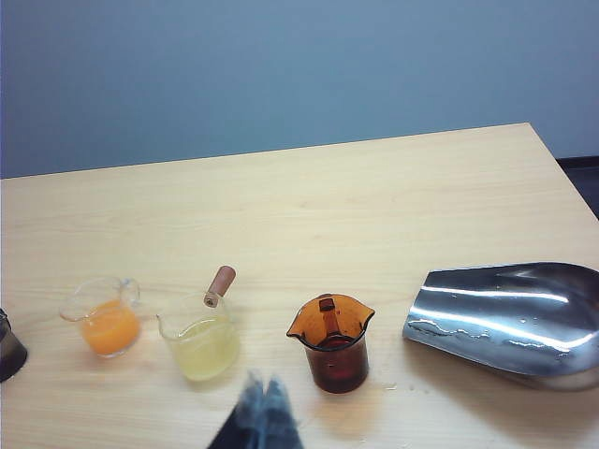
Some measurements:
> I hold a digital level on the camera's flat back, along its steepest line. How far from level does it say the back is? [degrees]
Around 56 deg
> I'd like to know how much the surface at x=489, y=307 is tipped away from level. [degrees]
Around 5 deg
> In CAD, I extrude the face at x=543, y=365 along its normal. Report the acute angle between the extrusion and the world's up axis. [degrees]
Around 21 deg
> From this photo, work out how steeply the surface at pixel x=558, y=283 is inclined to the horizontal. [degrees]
Around 44 deg
